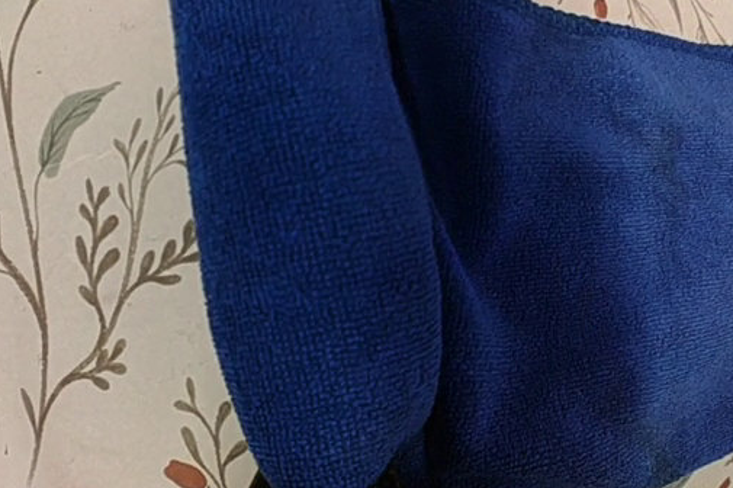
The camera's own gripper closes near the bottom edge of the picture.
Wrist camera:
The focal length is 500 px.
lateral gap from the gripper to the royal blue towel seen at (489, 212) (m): right 0.037
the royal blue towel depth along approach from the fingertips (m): 0.035
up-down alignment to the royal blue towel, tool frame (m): up 0.042
